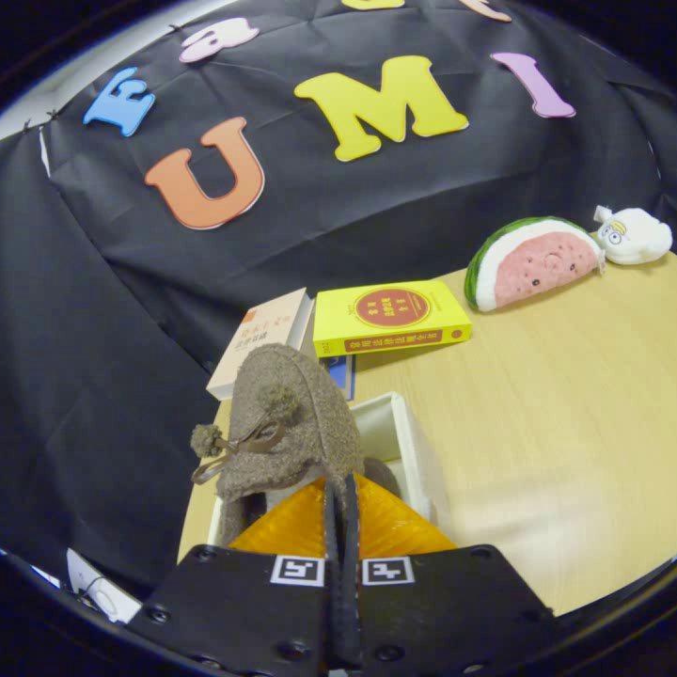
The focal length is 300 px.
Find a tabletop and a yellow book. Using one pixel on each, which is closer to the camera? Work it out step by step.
Tabletop: pixel (589, 433), depth ≈ 27.6 cm
Yellow book: pixel (393, 317), depth ≈ 52.1 cm
Comparison: 27.6 < 52.1
Closer: tabletop
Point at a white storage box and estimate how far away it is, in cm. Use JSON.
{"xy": [401, 435], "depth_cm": 24.2}
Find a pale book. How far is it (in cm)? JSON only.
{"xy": [262, 337], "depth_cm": 58.3}
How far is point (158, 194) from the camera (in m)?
0.620
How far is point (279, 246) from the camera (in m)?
0.755
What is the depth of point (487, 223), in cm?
70.4
